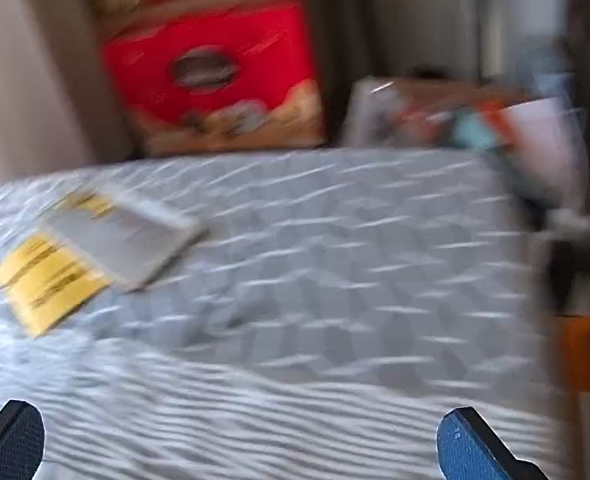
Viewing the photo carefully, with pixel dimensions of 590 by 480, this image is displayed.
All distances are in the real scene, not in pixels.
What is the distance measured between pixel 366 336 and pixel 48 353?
0.689 feet

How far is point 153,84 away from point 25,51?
221 mm

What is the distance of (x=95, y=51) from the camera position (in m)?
0.789

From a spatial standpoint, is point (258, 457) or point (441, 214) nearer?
point (258, 457)

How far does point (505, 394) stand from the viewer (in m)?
0.218

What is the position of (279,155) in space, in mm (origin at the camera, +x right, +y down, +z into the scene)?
(-13, -75, 422)

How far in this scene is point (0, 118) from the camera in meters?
0.615

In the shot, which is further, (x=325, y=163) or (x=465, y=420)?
(x=325, y=163)

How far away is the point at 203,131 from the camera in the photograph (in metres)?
0.799

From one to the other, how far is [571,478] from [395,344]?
0.123m

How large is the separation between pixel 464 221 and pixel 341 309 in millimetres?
115

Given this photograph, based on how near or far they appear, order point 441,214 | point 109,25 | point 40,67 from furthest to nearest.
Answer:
point 109,25, point 40,67, point 441,214

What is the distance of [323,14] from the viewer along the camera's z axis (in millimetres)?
869

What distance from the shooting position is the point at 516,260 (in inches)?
11.32

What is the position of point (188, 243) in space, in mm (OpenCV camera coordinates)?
(-79, 2, 350)

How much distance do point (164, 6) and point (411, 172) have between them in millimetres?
596

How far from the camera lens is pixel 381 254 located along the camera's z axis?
12.24 inches

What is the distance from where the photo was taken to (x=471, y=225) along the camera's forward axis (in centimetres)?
31.8

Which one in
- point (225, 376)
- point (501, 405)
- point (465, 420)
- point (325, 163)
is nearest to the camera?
point (465, 420)

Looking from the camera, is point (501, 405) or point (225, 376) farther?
point (225, 376)

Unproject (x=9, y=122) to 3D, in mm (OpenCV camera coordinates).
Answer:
(-442, -193, 640)

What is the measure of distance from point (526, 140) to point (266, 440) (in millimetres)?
648

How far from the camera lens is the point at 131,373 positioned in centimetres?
26.6
